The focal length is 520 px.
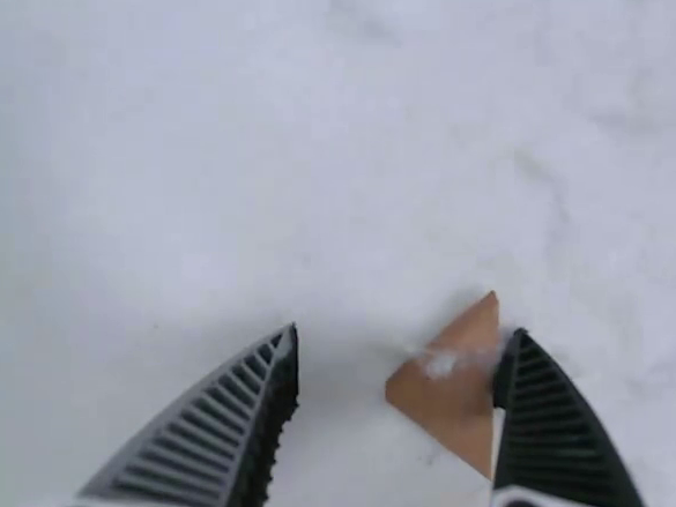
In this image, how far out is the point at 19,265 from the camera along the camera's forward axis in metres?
0.12

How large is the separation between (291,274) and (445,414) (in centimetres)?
5.2

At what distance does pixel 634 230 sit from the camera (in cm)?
11.3

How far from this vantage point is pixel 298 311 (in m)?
0.12

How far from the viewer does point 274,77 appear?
104mm

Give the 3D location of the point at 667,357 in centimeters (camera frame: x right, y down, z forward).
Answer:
(7.7, 2.4, 12.4)

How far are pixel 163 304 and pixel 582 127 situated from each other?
0.10m

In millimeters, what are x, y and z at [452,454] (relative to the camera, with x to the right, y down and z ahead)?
(30, 52, 137)

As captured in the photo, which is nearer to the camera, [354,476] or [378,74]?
[378,74]

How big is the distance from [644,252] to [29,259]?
13.8cm

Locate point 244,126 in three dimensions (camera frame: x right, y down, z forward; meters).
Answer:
(-0.019, -0.026, 0.108)

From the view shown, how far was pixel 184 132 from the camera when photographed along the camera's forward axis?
10.8 cm

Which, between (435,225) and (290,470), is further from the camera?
(290,470)

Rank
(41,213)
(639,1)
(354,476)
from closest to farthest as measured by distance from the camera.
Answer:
(639,1)
(41,213)
(354,476)

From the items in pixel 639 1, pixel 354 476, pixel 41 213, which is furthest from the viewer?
pixel 354 476

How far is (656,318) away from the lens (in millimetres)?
120

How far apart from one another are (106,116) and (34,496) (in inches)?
4.38

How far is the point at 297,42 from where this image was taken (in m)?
0.10

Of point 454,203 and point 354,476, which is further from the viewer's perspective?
point 354,476

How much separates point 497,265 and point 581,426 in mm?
38

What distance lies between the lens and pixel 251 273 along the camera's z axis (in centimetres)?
11.9

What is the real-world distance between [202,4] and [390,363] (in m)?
0.09

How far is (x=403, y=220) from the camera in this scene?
0.11 m
